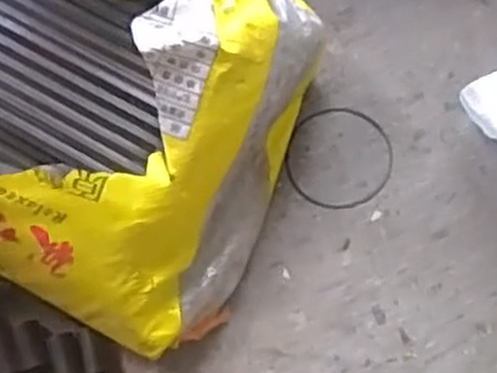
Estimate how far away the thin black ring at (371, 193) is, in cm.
54.8
